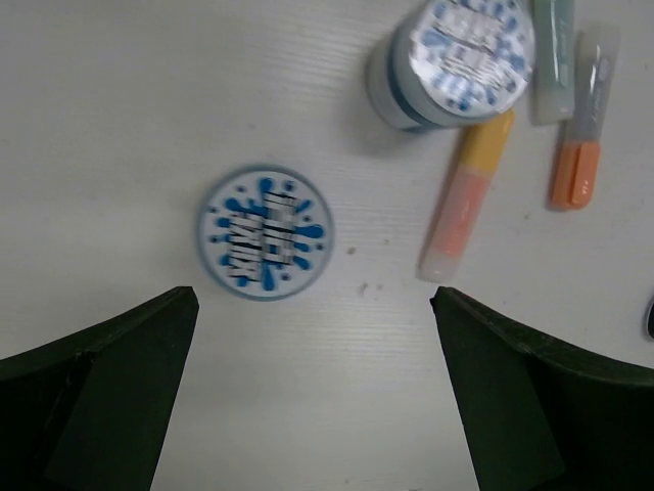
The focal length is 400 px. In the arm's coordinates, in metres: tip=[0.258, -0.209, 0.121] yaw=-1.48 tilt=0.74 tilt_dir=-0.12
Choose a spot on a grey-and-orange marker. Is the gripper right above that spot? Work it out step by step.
Grey-and-orange marker: pixel (582, 118)
Spot straight below the gripper: (301, 271)
Error right in the picture ~ 0.197 m
Error up in the picture ~ 0.082 m
Picture right, in the arm's axes = (cos(yaw), sin(yaw)) = (cos(-1.48), sin(-1.48)) = (0.091, -0.996)
Picture up, in the arm's axes = (-sin(yaw), cos(yaw)) = (0.996, 0.091)
Move = error right * picture right + error up * picture up = 0.197 * (0.091, -0.996) + 0.082 * (0.996, 0.091) = (0.100, -0.189) m
New position = tip + move = (0.258, -0.209) + (0.100, -0.189) = (0.358, -0.398) m
Length of the move = sqrt(0.100**2 + (-0.189)**2) = 0.214 m
Lined up (within 0.02 m)? 0.214 >= 0.02, so no
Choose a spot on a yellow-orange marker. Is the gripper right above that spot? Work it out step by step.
Yellow-orange marker: pixel (462, 194)
Spot straight below the gripper: (301, 271)
Error right in the picture ~ 0.111 m
Error up in the picture ~ 0.033 m
Picture right, in the arm's axes = (cos(yaw), sin(yaw)) = (cos(-1.48), sin(-1.48)) = (0.091, -0.996)
Picture up, in the arm's axes = (-sin(yaw), cos(yaw)) = (0.996, 0.091)
Move = error right * picture right + error up * picture up = 0.111 * (0.091, -0.996) + 0.033 * (0.996, 0.091) = (0.043, -0.108) m
New position = tip + move = (0.258, -0.209) + (0.043, -0.108) = (0.301, -0.317) m
Length of the move = sqrt(0.043**2 + (-0.108)**2) = 0.116 m
Lined up (within 0.02 m)? 0.116 >= 0.02, so no
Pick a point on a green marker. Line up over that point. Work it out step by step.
Green marker: pixel (553, 56)
Spot straight below the gripper: (301, 271)
Error right in the picture ~ 0.173 m
Error up in the picture ~ 0.120 m
Picture right, in the arm's axes = (cos(yaw), sin(yaw)) = (cos(-1.48), sin(-1.48)) = (0.091, -0.996)
Picture up, in the arm's axes = (-sin(yaw), cos(yaw)) = (0.996, 0.091)
Move = error right * picture right + error up * picture up = 0.173 * (0.091, -0.996) + 0.120 * (0.996, 0.091) = (0.135, -0.161) m
New position = tip + move = (0.258, -0.209) + (0.135, -0.161) = (0.393, -0.370) m
Length of the move = sqrt(0.135**2 + (-0.161)**2) = 0.210 m
Lined up already (within 0.02 m)? 0.210 >= 0.02, so no
